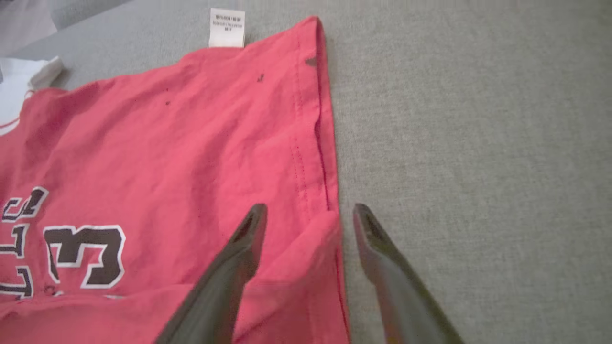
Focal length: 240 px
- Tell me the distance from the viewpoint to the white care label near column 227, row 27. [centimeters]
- It's 17.9 cm away.
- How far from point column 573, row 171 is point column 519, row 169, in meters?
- The distance is about 0.029 m.
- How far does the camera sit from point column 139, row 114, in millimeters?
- It's roughly 176 mm from the lens.
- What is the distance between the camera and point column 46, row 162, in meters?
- Somewhere near 0.183 m.
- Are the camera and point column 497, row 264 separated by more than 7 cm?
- Yes.
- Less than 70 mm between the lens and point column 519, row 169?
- No.
